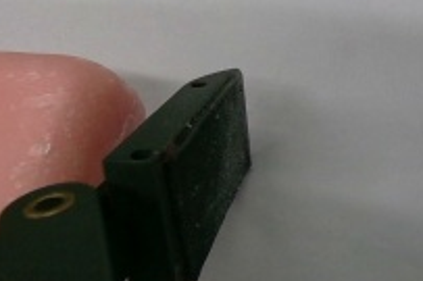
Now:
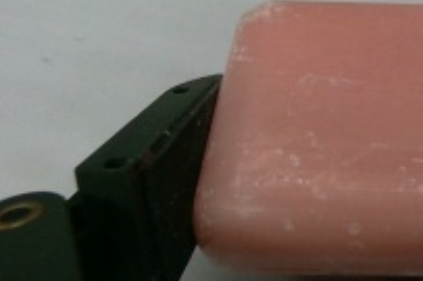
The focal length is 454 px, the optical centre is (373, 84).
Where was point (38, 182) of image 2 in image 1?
out of view
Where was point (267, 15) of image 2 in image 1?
out of view
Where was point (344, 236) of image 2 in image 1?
out of view
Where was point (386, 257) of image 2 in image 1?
out of view
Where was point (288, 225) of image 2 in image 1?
out of view
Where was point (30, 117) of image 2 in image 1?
out of view
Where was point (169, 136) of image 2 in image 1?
on the gripper
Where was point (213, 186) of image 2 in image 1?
out of view
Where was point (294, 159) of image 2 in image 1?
out of view
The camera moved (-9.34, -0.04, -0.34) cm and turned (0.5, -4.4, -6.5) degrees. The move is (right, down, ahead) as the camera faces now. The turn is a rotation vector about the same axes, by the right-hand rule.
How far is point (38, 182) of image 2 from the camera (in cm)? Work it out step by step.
Match in image 1: out of view, so can't triangulate
Depth ≈ 10.7 cm
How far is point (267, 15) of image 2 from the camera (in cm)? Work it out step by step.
Match in image 1: out of view, so can't triangulate
Depth ≈ 8.6 cm
